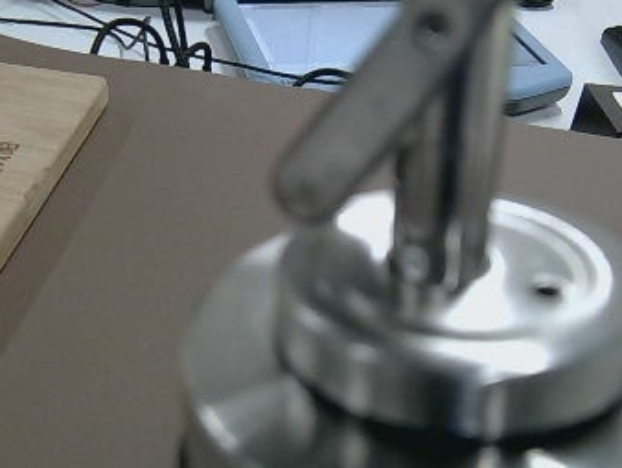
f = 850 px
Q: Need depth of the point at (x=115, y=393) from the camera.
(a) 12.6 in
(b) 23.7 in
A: a
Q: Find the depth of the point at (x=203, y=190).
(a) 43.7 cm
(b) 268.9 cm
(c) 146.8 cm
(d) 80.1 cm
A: a
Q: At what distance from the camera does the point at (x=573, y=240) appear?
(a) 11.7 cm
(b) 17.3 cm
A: b
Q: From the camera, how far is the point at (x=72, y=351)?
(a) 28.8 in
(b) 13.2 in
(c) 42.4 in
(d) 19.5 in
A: b
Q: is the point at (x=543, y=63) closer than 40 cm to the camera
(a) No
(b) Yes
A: a
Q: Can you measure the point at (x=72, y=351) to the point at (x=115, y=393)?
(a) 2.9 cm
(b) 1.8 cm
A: a
